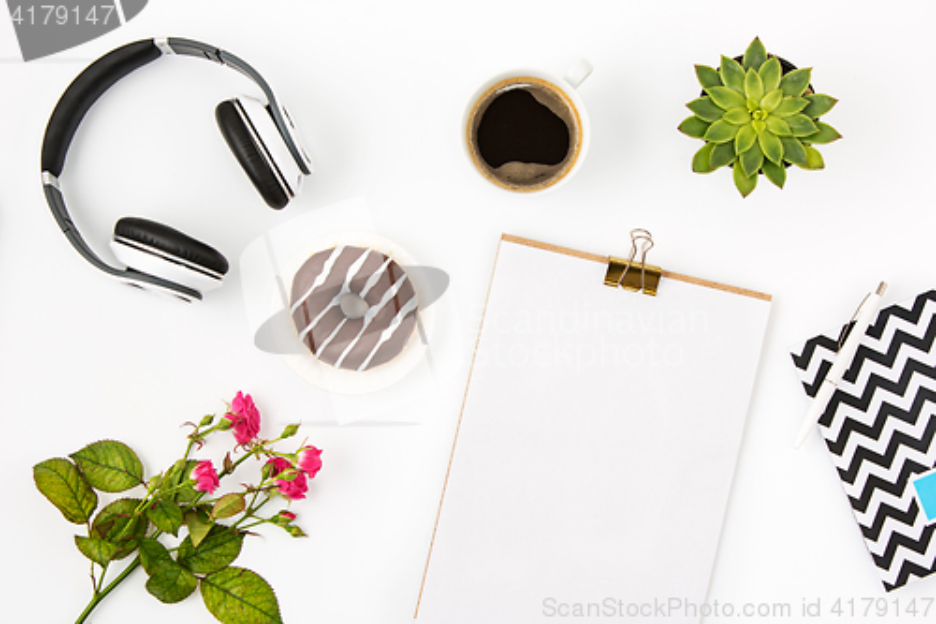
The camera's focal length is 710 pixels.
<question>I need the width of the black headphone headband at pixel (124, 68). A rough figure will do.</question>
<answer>15 centimeters</answer>
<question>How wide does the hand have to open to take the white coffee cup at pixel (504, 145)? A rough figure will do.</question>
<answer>10 centimeters</answer>
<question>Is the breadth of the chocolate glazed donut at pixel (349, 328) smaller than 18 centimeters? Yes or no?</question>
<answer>yes</answer>
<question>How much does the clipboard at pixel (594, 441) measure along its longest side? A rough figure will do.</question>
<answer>31 centimeters</answer>
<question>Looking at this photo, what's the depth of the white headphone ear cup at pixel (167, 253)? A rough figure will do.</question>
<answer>51 centimeters</answer>
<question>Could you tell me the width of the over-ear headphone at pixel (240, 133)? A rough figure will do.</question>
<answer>18 centimeters</answer>
